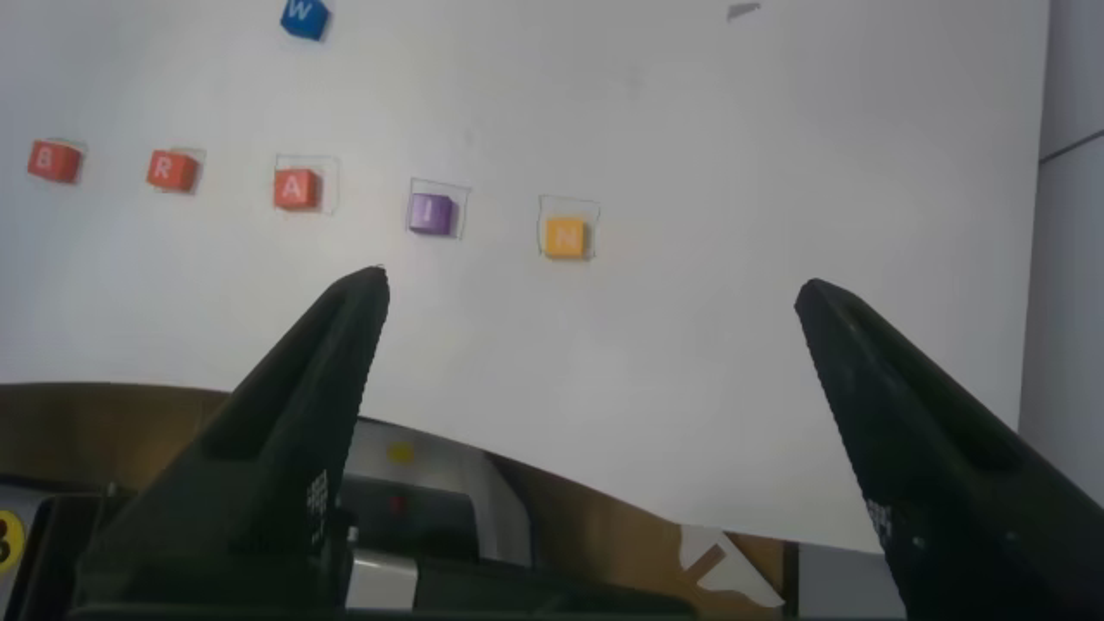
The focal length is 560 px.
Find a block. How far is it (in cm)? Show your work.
Pixel: (169, 175)
Edges: (151, 165), (194, 176)
Size in the image = √((194 − 151)² + (176 − 165)²) = 44 px
True size ≈ 3.5 cm
Distance = focal length × true size / size in the image = 560 × 3.5 / 44 = 44.5 cm
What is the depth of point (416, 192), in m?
0.469
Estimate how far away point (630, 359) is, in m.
0.444
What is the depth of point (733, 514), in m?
0.429
